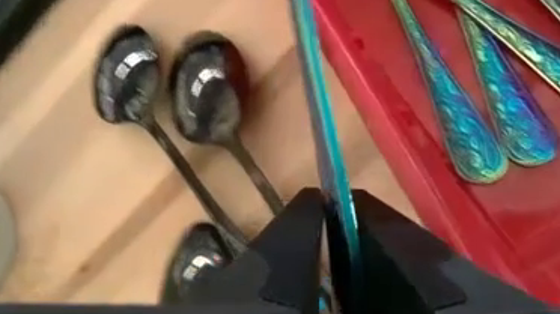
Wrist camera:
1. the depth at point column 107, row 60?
Point column 107, row 60 sits about 0.249 m away.
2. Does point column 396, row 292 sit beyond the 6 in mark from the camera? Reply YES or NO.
NO.
